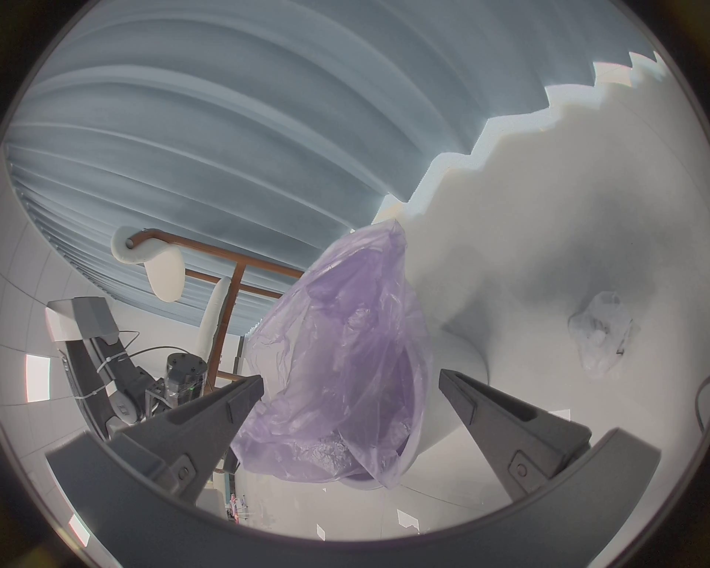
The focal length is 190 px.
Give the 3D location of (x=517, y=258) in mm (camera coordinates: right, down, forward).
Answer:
(293, -47, 278)

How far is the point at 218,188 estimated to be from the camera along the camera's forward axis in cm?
50.1

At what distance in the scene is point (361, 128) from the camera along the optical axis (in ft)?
1.233

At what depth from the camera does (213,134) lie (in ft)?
1.120

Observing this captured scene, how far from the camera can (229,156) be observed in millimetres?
391

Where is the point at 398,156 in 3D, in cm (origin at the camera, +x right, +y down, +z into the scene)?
(11.7, -34.0, 44.3)

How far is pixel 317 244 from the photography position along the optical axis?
733mm

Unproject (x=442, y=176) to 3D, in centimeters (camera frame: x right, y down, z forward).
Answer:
(25.5, -31.3, 48.0)

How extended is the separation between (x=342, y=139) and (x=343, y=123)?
39 millimetres

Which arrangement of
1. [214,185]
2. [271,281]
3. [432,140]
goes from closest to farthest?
[432,140] < [214,185] < [271,281]

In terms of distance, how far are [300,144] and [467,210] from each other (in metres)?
0.466

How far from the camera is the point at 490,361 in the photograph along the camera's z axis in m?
0.275

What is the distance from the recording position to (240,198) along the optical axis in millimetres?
546

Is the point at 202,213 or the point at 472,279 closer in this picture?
the point at 472,279

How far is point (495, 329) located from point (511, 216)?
0.729 feet

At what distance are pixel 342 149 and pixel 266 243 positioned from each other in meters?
0.543

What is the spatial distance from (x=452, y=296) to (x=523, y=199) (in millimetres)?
249

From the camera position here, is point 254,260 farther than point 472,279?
Yes

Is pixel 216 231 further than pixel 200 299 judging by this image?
No

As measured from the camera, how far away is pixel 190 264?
2.667ft

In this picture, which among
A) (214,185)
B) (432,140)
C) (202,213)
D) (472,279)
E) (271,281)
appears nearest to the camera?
(472,279)

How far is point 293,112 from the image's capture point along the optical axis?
30.5cm

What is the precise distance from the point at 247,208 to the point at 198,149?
9.81 inches
